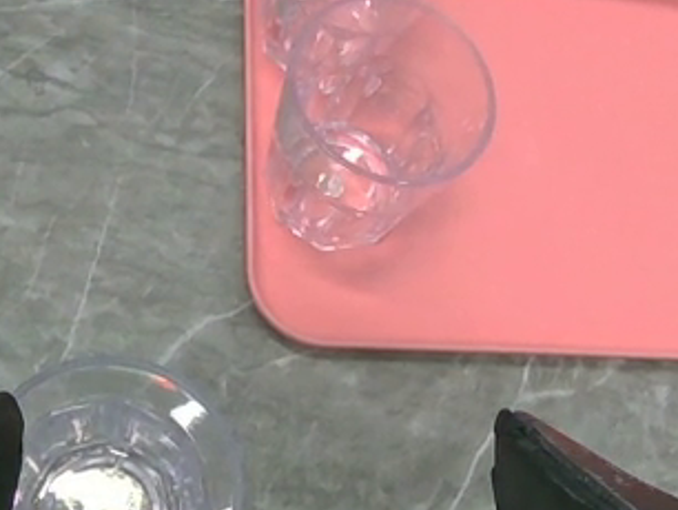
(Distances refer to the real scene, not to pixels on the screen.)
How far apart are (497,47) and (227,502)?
27.9cm

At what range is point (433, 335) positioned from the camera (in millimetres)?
403

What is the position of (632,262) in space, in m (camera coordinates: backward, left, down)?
(-0.449, -0.148, 0.004)

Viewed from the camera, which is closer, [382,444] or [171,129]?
[382,444]

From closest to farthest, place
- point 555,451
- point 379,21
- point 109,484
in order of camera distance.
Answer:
point 555,451
point 109,484
point 379,21

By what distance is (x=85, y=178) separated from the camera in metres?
0.39

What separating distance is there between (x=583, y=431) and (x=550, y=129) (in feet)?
0.52

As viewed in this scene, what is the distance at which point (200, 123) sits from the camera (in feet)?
1.36

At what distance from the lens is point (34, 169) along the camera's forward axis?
382 mm

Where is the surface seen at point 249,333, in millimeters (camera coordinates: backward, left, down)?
(-381, 40, 35)

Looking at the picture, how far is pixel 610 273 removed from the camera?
44.3 cm

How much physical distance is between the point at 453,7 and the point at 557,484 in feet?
1.31

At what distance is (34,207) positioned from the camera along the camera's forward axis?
37.5cm

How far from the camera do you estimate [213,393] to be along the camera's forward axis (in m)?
0.37

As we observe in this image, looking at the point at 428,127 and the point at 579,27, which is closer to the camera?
the point at 428,127

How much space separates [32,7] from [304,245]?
0.563 feet

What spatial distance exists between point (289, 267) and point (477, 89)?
11.3 centimetres

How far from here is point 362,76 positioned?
436mm

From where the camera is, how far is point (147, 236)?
38.5 cm

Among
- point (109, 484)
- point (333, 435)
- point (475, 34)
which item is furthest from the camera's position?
point (475, 34)

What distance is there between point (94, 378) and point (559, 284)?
0.23 meters

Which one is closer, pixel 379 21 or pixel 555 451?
pixel 555 451

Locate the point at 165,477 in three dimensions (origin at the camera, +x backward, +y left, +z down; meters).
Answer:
(-0.348, 0.072, 0.092)
